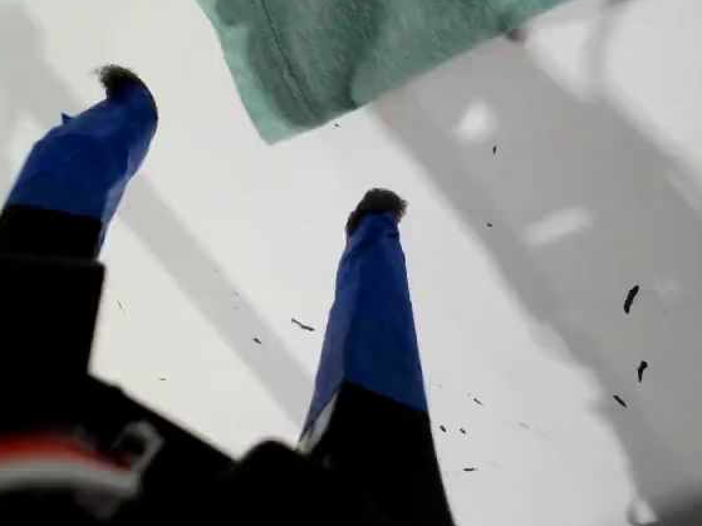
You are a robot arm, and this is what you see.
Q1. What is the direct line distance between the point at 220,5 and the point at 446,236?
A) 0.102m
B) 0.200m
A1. A

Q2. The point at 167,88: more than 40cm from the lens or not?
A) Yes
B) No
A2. B

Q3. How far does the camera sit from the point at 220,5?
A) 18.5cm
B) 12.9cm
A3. A

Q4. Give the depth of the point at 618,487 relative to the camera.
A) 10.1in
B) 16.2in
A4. A

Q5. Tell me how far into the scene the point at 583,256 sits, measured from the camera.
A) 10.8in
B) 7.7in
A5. B

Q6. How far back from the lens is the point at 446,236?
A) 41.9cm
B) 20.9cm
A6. B

